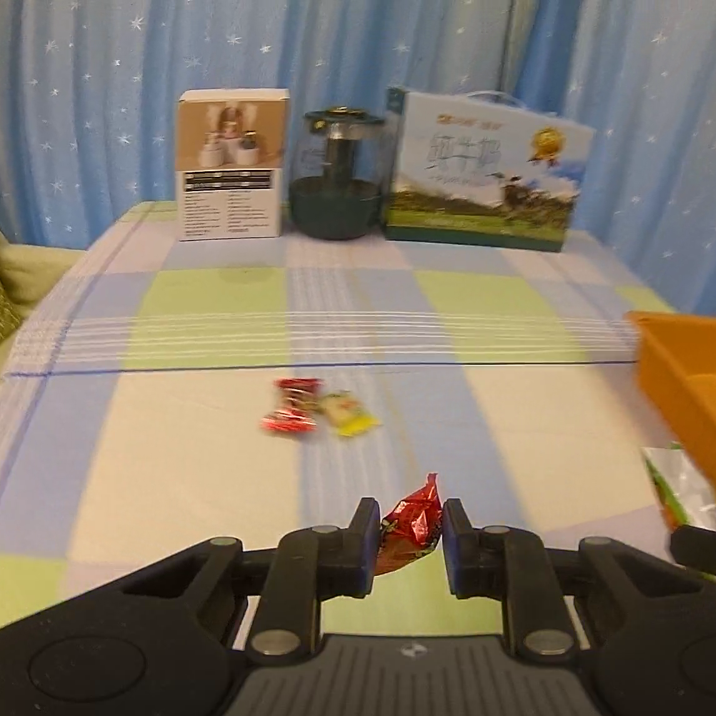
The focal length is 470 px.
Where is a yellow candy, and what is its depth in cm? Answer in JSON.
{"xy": [348, 415], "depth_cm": 32.8}
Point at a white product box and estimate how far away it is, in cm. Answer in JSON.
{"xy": [232, 165], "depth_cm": 47.4}
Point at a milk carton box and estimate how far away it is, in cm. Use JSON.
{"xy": [485, 171], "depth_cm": 55.5}
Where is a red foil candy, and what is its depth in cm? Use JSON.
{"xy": [413, 528], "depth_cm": 14.3}
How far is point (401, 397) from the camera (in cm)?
36.5
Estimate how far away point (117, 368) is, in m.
0.330
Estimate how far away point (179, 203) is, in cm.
48.3
